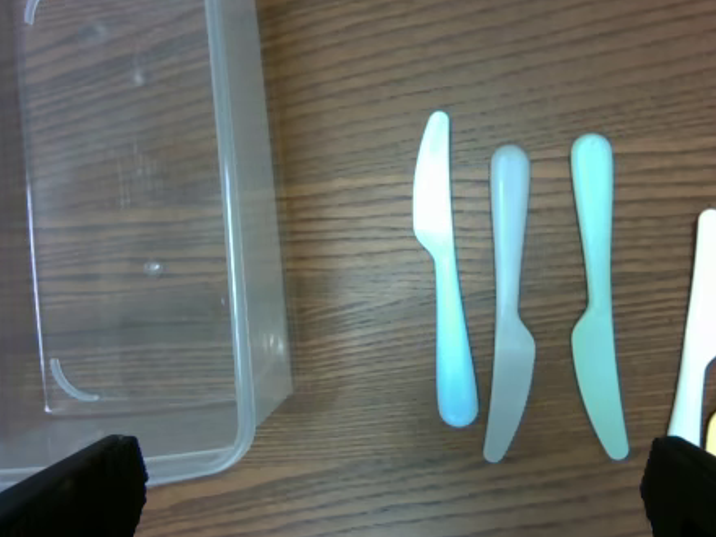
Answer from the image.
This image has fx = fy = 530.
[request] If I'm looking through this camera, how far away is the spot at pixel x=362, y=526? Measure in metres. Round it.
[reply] 0.30 m
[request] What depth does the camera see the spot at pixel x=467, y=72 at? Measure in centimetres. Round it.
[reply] 30 cm
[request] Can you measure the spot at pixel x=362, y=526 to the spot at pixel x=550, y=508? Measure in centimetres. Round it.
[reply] 11 cm
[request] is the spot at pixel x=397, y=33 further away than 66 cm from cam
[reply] no
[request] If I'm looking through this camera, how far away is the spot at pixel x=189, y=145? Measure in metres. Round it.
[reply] 0.33 m
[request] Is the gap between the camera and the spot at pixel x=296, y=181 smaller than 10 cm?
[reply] no
